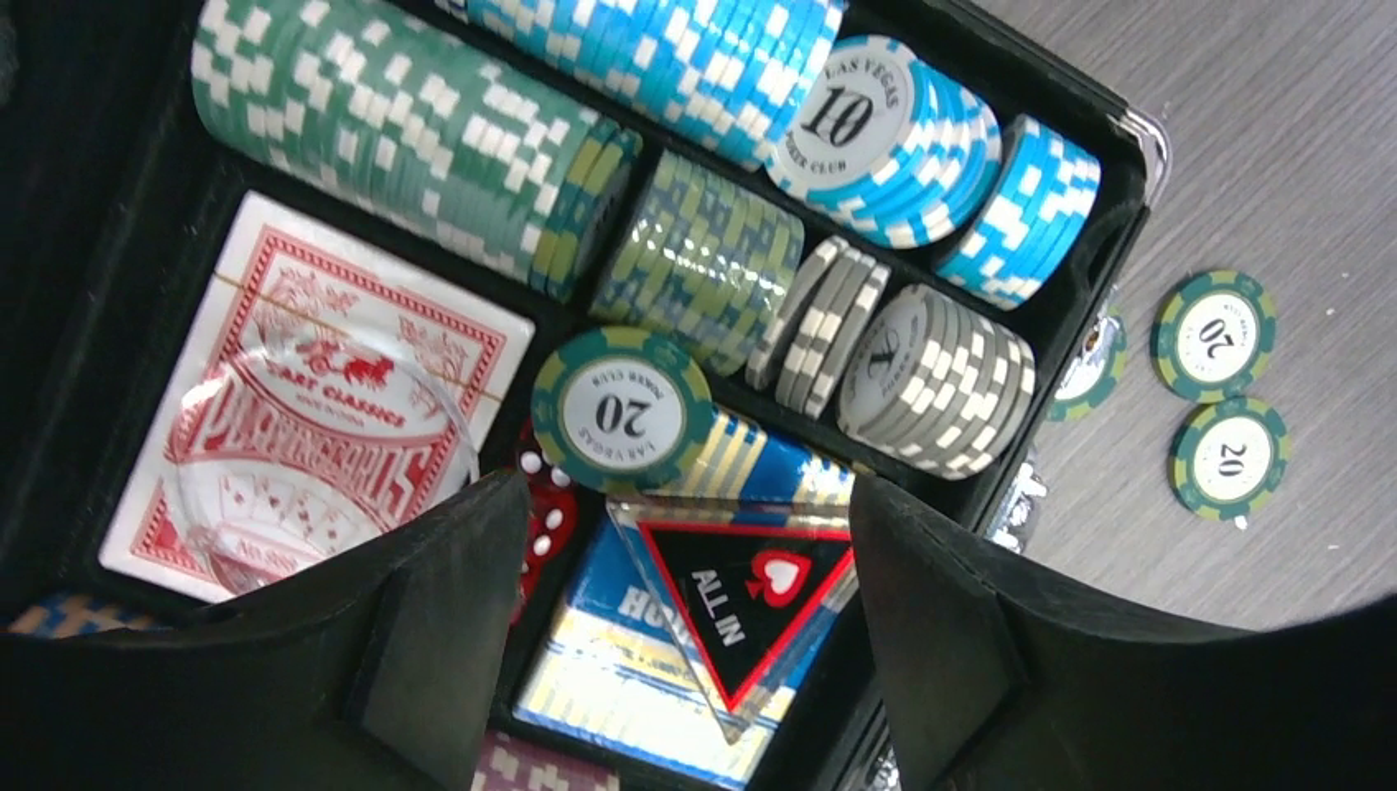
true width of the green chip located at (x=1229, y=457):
4 cm.
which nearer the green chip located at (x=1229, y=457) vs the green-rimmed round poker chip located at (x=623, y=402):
The green-rimmed round poker chip.
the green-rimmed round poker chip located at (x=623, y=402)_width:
4 cm.
